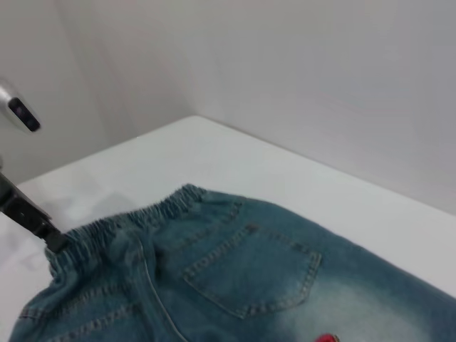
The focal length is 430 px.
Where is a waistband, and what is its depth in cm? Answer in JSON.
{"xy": [87, 240], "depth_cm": 51.1}
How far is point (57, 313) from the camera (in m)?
0.454
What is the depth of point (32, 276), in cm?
55.5
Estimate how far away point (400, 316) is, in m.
0.371
